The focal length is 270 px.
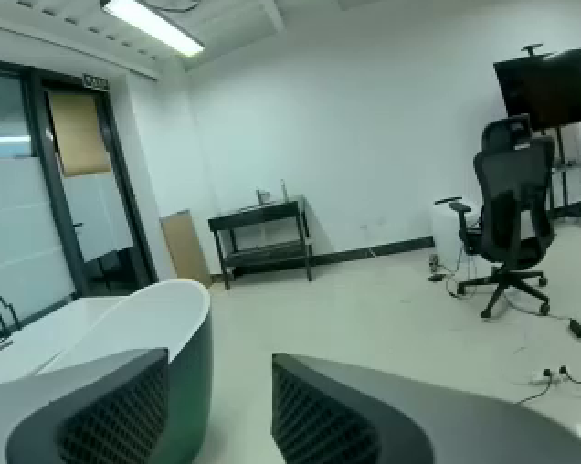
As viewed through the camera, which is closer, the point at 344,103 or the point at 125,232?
the point at 125,232

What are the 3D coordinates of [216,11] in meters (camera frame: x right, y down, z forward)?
(-0.632, -2.200, 2.220)

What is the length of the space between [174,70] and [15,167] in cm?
214.5

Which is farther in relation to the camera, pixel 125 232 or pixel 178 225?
pixel 178 225

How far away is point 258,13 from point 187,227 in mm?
2534

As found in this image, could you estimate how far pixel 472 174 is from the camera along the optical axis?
2.749 meters

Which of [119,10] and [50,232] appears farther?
[50,232]

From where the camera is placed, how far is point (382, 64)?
8.635ft

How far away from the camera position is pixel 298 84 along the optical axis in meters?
2.826

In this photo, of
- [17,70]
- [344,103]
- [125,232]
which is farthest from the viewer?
[344,103]

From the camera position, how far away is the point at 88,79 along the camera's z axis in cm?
184.7

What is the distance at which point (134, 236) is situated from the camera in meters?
2.613

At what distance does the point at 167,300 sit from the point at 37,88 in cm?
220.9

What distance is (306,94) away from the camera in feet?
9.318

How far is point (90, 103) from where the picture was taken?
7.150 feet

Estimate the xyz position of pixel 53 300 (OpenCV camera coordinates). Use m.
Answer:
(-1.831, 0.581, 1.650)

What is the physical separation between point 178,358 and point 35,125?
2283 millimetres

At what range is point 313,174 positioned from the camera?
305.2cm

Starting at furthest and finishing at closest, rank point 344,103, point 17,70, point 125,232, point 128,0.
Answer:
1. point 344,103
2. point 125,232
3. point 17,70
4. point 128,0

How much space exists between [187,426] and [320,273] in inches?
88.29

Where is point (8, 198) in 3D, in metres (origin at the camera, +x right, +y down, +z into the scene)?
(-2.048, -0.237, 1.362)

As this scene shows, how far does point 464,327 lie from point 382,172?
1779 millimetres

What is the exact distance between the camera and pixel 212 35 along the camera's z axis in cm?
262.7
